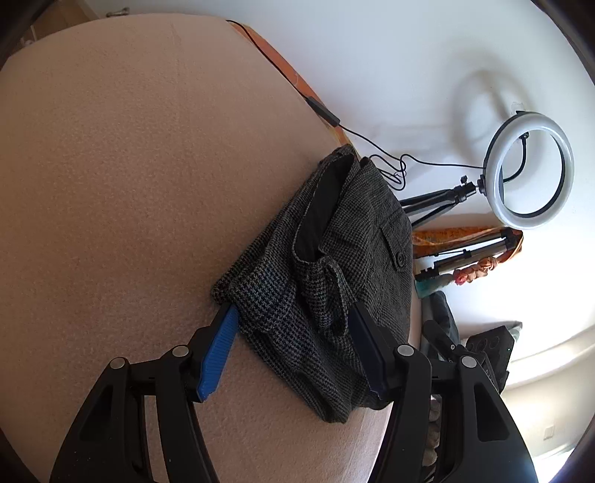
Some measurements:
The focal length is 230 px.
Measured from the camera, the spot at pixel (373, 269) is 19 cm away.
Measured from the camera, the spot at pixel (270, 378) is 14 cm away.
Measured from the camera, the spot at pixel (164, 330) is 11 cm away.
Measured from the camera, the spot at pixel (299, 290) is 14 cm away.
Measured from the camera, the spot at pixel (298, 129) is 28 cm away.
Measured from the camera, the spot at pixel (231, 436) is 11 cm away.
